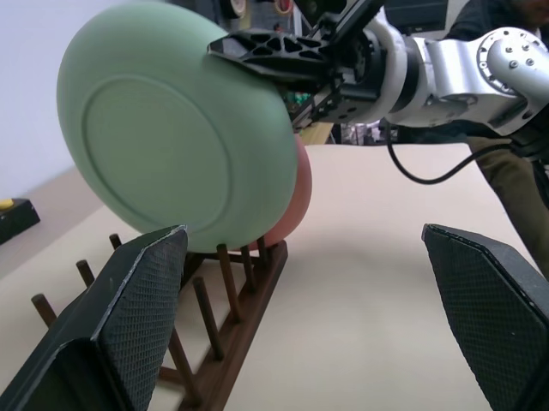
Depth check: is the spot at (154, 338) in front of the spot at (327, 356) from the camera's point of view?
yes
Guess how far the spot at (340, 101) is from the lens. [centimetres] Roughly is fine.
about 22 centimeters
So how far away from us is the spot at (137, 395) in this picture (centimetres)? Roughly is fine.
about 7 centimeters
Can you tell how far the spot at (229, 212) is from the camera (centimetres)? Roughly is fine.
about 24 centimeters
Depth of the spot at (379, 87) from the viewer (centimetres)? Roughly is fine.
about 23 centimeters
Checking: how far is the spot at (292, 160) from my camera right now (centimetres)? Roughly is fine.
about 22 centimeters
